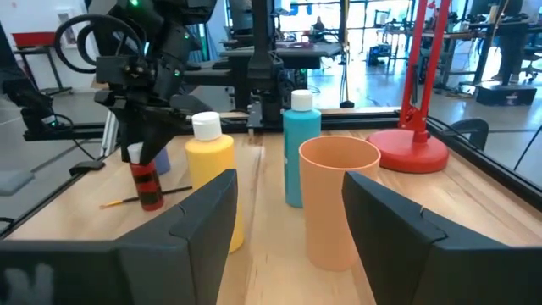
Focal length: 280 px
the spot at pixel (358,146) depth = 28.4 centimeters.
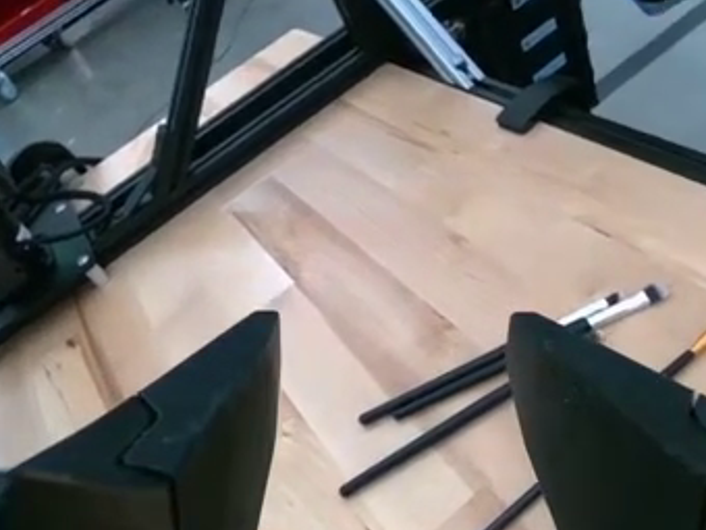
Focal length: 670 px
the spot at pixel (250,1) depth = 348.3 centimeters.
